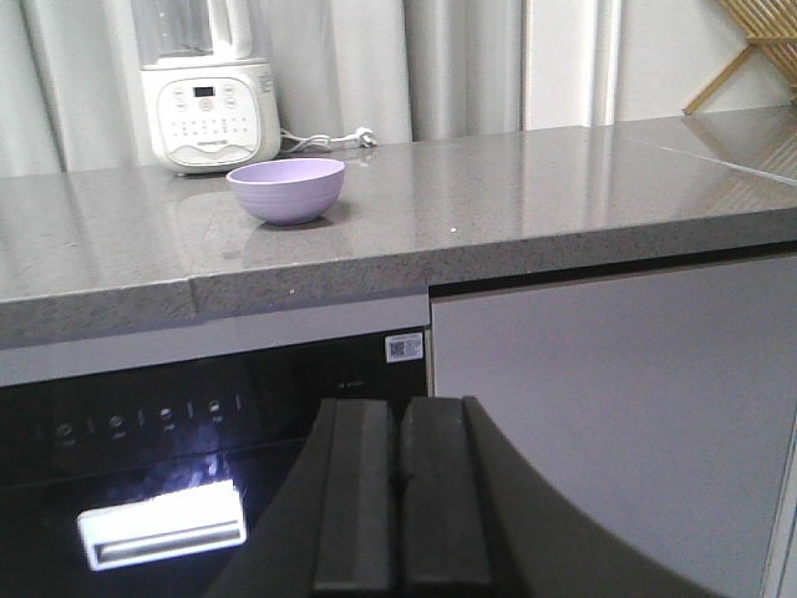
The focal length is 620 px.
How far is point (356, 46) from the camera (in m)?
1.15
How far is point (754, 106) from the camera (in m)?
1.32
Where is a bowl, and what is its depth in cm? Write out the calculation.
Pixel: (283, 192)
Endpoints: (234, 191), (339, 191)
Apparent size = 339 − 234 = 105 px
True size ≈ 11.4 cm
Depth = focal length × true size ÷ apparent size = 620 × 11.4 ÷ 105 = 67.3 cm
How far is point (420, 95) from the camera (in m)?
1.21
